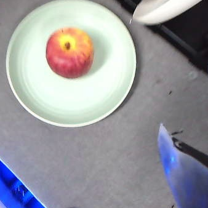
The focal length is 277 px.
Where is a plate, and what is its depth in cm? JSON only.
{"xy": [107, 87], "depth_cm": 43.3}
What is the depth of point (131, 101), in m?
0.436
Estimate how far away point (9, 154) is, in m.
0.428
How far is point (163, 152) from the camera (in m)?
0.123
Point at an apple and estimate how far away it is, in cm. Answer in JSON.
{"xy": [69, 51], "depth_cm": 38.1}
